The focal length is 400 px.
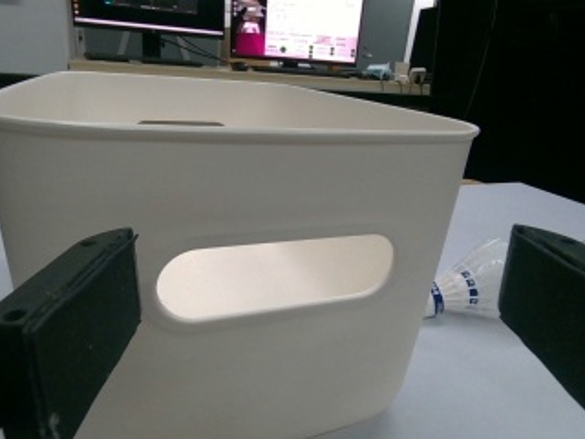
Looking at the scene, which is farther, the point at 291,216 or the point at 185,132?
the point at 291,216

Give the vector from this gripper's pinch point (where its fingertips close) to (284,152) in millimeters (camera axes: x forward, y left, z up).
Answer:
(2, 8, 27)

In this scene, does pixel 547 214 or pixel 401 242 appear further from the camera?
pixel 547 214

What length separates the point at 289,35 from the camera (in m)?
1.778

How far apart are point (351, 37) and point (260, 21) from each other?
0.428 metres

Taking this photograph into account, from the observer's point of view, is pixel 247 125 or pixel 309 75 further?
pixel 309 75

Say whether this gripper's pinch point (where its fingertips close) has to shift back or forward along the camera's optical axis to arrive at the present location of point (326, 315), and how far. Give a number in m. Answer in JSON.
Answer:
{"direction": "forward", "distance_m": 0.036}

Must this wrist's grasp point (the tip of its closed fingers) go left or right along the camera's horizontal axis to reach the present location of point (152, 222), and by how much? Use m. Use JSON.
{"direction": "left", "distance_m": 0.045}

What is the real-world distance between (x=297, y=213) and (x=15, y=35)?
1.392m

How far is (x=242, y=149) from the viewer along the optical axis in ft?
0.364

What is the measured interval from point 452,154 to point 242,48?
1795 millimetres

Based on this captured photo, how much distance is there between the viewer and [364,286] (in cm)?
24.5

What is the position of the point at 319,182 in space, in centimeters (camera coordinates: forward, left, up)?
(12.5, -0.8, 1.2)

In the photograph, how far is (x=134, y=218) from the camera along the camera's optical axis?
0.109 meters

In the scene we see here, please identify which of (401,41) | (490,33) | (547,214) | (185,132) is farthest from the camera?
(401,41)

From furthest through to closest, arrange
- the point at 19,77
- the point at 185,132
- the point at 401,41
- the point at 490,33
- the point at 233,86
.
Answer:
the point at 401,41, the point at 490,33, the point at 19,77, the point at 233,86, the point at 185,132

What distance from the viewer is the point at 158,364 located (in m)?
0.132

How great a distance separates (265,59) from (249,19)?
179 mm

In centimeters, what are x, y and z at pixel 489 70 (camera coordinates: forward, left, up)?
(142.9, -69.8, 53.1)

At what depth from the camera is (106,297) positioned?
0.237ft

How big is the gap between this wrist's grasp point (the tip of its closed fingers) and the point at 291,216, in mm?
16

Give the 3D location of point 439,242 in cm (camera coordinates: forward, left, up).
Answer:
(16.8, -6.1, -1.0)

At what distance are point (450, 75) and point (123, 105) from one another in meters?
1.408

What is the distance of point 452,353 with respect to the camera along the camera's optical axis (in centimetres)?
26.0

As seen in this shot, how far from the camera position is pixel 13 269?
11.2cm

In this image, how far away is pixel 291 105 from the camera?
1.086 feet

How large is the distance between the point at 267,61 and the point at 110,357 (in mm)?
1881
